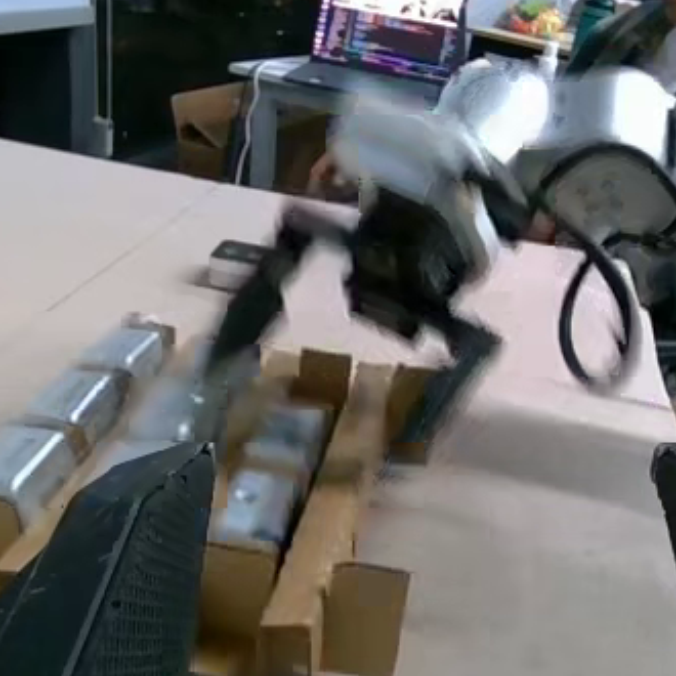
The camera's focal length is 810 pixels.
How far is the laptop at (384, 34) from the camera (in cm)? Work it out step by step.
True span ≈ 31.4 cm
Edges: (315, 23), (465, 48)
Span in pixels = √((465 - 315)² + (48 - 23)²) = 152 px
Depth = focal length × true span / span in pixels = 810 × 31.4 / 152 = 167.3 cm
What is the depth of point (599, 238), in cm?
38.4
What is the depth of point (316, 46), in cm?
168.8
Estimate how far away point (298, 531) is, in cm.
27.5
